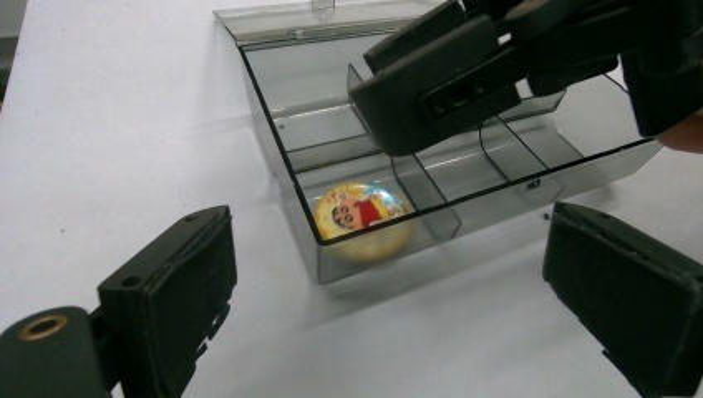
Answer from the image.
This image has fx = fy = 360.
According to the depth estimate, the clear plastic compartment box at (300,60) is 198 mm from the camera.
